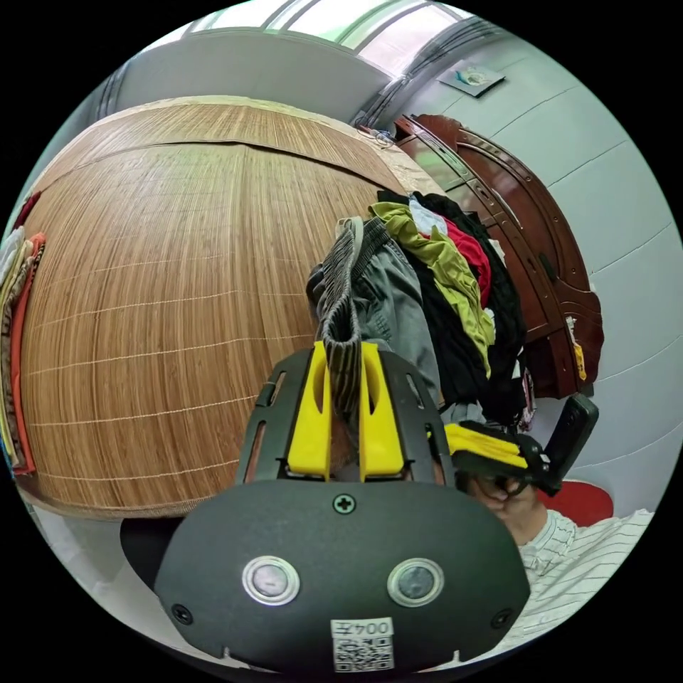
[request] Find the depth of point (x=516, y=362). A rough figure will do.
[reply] 57 cm.
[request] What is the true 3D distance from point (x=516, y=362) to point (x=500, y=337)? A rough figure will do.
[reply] 14 cm.
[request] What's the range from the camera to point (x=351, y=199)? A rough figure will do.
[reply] 51 cm.
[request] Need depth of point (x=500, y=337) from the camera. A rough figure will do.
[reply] 56 cm.
